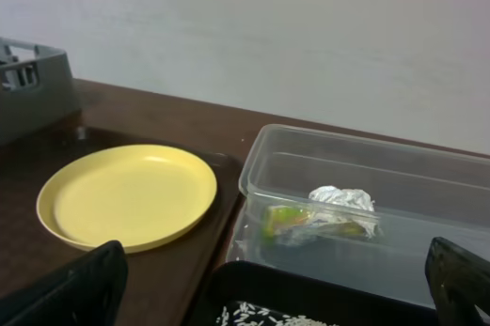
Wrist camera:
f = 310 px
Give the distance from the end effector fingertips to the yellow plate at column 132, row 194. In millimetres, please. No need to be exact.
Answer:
312
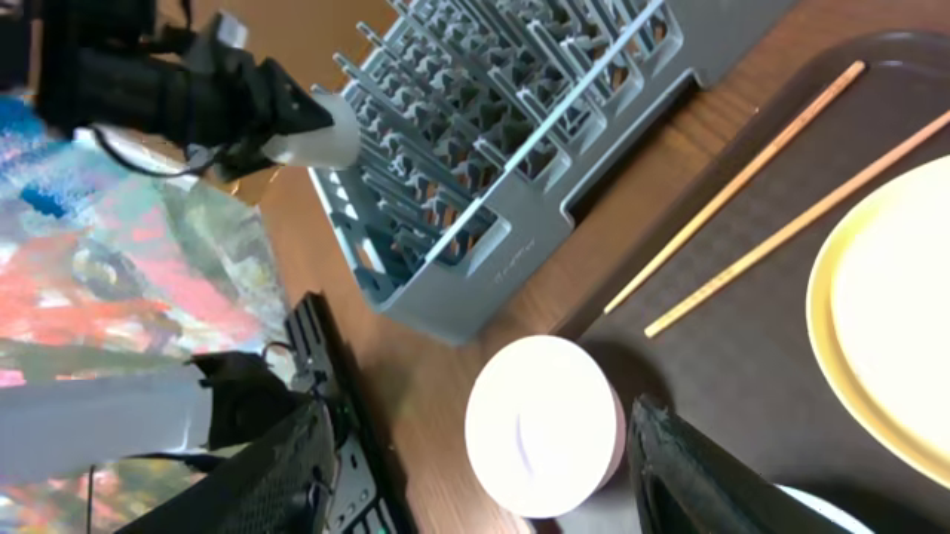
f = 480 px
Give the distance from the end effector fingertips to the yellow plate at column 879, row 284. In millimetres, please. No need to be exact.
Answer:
294
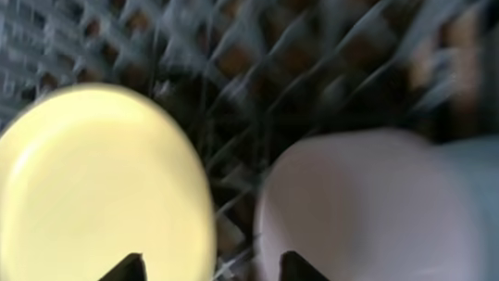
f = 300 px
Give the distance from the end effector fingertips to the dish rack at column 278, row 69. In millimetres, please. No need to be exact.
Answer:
213
